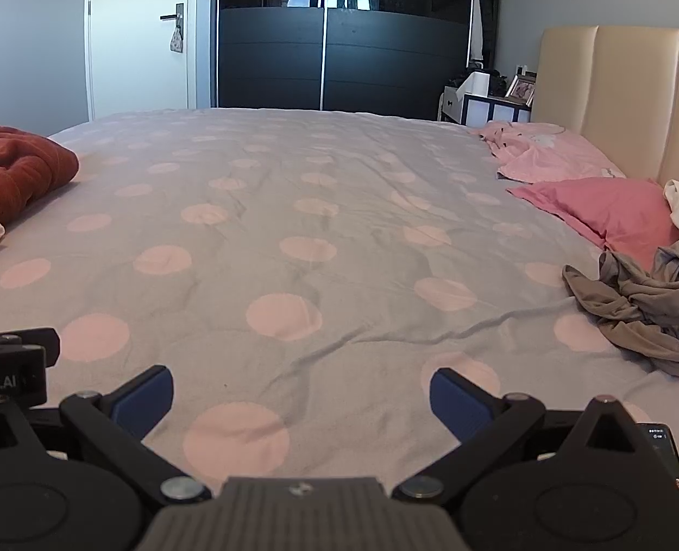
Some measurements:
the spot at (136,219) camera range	2 ft
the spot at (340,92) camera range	8 ft
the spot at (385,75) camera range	8 ft
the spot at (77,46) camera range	7 ft
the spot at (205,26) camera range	7 ft
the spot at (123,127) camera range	4 ft
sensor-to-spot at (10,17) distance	4 ft
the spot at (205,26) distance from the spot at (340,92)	3 ft
